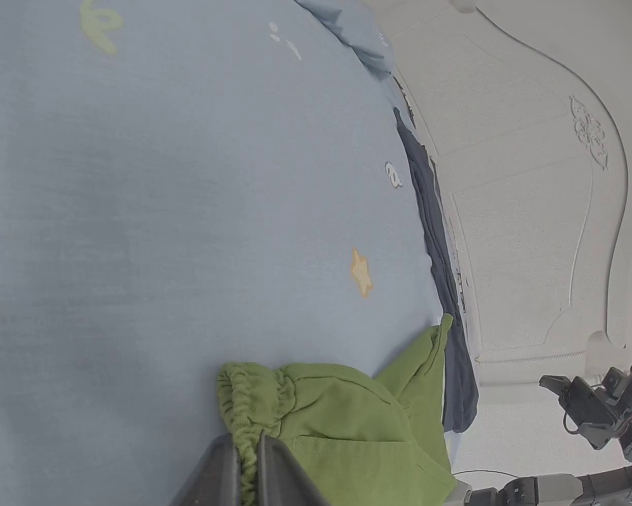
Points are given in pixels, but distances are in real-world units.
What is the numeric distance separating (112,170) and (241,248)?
6.2 centimetres

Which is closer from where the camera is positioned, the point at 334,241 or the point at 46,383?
the point at 46,383

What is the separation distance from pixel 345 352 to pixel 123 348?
13.6cm

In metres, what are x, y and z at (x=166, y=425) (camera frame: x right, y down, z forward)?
(-0.047, 0.056, 0.065)

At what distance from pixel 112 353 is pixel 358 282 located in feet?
0.566

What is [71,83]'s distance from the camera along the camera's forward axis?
6.7 cm

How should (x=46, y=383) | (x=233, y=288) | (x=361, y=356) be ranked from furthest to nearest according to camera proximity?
(x=361, y=356)
(x=233, y=288)
(x=46, y=383)

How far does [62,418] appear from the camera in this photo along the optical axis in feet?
0.134

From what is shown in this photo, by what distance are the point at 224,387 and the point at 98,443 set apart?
0.160 ft

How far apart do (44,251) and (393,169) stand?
43.0 cm

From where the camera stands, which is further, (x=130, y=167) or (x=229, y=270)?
(x=229, y=270)

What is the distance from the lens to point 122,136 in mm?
82

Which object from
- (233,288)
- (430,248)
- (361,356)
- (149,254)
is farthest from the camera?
(430,248)

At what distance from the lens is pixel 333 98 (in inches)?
11.52

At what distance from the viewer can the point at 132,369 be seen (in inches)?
2.48

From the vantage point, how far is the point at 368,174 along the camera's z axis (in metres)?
0.301

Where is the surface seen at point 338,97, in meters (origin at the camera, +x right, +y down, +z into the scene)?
(0.034, -0.188, 0.310)

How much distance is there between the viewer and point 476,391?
51.6cm

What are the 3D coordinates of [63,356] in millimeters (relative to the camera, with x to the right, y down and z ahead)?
(-69, 27, 47)

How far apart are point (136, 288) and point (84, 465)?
0.060m

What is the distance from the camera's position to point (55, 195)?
0.057 meters

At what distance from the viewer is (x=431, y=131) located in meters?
0.894

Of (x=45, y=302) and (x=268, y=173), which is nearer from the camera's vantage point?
(x=45, y=302)
